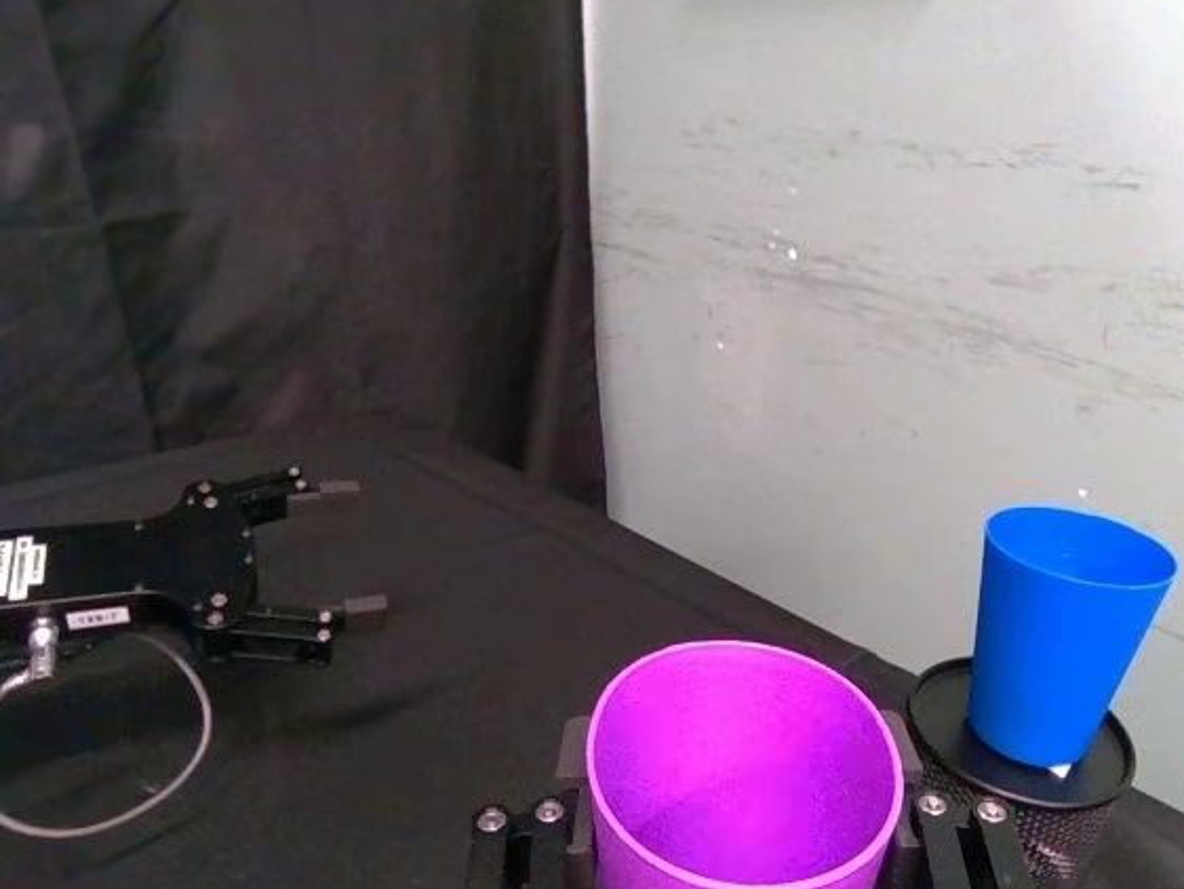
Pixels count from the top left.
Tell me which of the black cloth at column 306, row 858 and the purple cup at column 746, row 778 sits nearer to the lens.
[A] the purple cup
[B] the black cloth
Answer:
A
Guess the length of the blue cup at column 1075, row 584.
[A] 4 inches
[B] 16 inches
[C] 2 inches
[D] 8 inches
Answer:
A
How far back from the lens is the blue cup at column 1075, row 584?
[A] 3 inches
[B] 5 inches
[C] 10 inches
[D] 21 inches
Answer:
C
